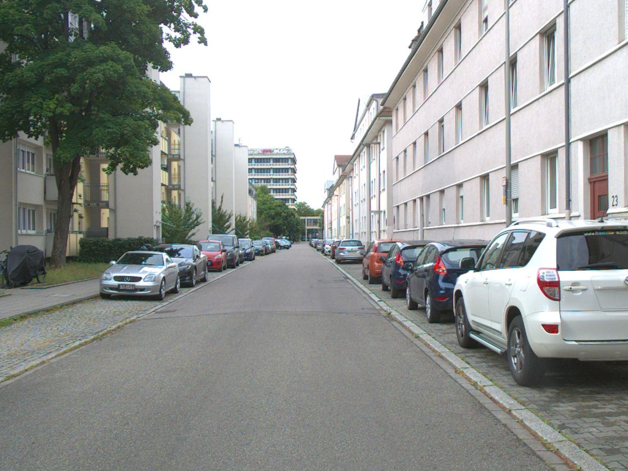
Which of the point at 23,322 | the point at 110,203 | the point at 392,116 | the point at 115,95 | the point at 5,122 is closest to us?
the point at 23,322

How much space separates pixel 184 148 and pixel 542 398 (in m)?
61.6

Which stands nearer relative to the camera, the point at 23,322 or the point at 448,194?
the point at 23,322

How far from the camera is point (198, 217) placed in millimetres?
57168

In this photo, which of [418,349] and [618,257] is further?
[418,349]

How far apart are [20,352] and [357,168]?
2661 inches

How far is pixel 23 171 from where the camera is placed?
3164 centimetres

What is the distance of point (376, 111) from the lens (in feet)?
196

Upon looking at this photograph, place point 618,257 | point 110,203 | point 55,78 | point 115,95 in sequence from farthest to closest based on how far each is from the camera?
point 110,203 → point 115,95 → point 55,78 → point 618,257

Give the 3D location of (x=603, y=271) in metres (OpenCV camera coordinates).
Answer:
(2.80, 0.33, 6.46)

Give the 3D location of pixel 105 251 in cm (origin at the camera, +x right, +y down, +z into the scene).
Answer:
(-1088, 79, 3635)

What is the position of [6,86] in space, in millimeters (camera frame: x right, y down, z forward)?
(-11686, -5388, 26638)

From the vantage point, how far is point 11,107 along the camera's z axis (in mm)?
25698

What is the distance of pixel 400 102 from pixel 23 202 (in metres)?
22.4

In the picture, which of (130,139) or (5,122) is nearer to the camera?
(130,139)

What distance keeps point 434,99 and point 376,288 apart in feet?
44.4

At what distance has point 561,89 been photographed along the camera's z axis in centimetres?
1597

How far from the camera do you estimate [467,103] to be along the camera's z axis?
2509 cm

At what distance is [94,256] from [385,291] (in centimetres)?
2115

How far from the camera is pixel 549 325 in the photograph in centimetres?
638

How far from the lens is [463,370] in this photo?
7.98 metres

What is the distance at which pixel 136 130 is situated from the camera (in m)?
26.1

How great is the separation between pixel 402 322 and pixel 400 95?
31055 mm
